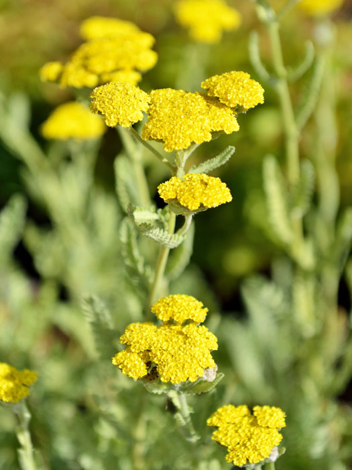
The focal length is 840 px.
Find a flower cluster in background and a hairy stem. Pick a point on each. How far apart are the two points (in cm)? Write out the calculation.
Flower cluster in background: pixel (247, 432), depth ≈ 31.3 cm
Hairy stem: pixel (160, 268), depth ≈ 33.9 cm
Offset in the image plane ≈ 6.9 cm
Depth offset = 33.9 − 31.3 = 2.6 cm
Total distance = √(offset in the image plane² + depth offset²) = √(6.9² + 2.6²) = 7.4 cm
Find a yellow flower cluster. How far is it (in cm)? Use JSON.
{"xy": [105, 56], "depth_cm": 38.0}
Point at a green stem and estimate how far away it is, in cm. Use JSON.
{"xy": [287, 127], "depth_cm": 43.3}
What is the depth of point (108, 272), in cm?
56.1
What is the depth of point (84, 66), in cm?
38.7
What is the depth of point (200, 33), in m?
0.515
